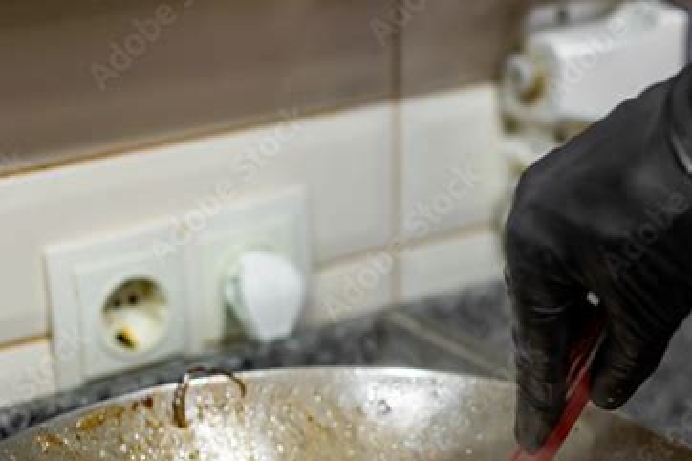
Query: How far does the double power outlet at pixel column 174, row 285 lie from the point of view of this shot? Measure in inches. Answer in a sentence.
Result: From where the picture was taken, the double power outlet at pixel column 174, row 285 is about 49.6 inches away.
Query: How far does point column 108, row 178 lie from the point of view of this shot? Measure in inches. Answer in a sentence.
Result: From where the picture was taken, point column 108, row 178 is about 47.9 inches away.
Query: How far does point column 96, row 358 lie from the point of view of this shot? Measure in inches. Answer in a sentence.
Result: From where the picture was taken, point column 96, row 358 is about 49.0 inches away.
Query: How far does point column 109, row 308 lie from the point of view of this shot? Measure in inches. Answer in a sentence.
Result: From where the picture was taken, point column 109, row 308 is about 49.2 inches away.
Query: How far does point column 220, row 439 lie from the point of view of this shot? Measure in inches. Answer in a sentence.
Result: From where the picture was taken, point column 220, row 439 is about 45.0 inches away.
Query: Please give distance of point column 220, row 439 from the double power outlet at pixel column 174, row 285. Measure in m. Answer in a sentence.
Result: Measured point to point, point column 220, row 439 and the double power outlet at pixel column 174, row 285 are 0.144 meters apart.
